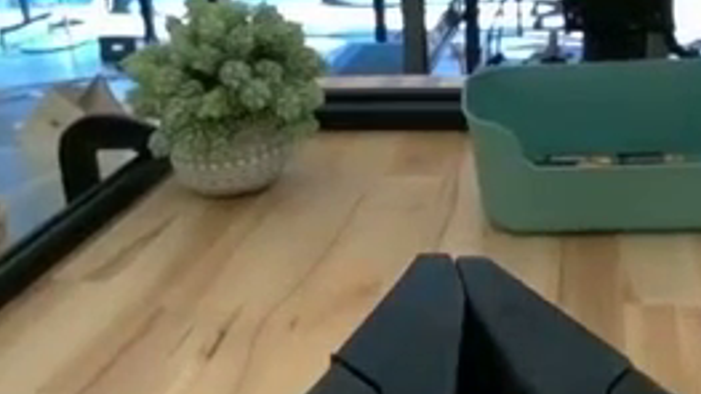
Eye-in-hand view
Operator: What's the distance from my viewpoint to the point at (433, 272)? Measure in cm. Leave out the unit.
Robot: 10.0
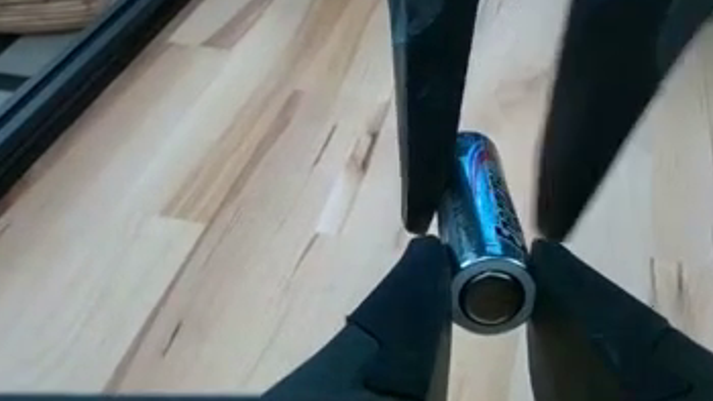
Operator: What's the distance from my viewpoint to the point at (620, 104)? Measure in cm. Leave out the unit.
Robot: 11.1
